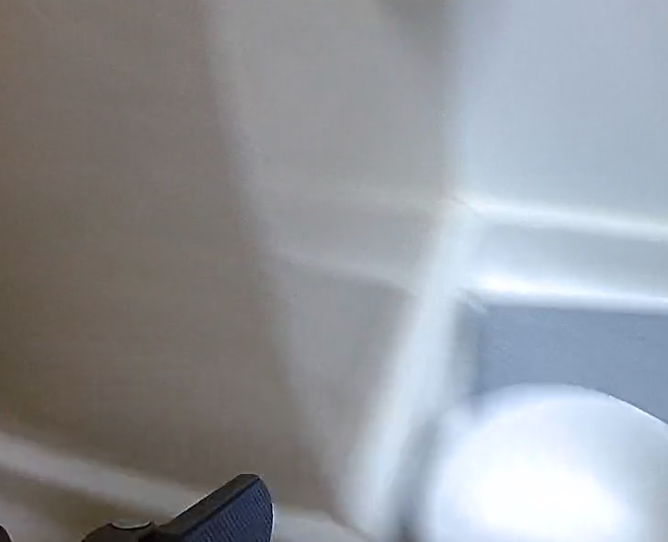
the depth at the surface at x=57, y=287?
8 in
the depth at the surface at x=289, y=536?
10 in
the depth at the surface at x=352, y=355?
10 in
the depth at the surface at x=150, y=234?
7 in
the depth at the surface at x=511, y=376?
14 in
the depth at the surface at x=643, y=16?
12 in
